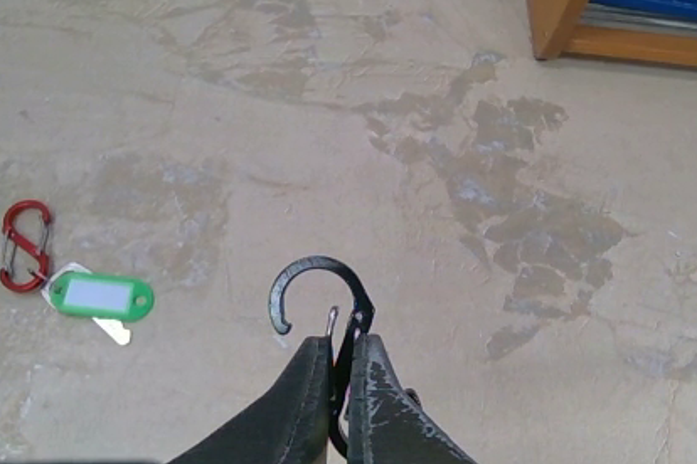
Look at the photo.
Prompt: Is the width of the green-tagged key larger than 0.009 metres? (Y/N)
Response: Y

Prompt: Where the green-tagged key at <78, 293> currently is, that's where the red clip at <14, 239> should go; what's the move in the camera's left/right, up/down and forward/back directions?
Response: right by 0.037 metres, down by 0.027 metres, back by 0.008 metres

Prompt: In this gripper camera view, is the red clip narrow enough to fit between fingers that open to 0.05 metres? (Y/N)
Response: Y

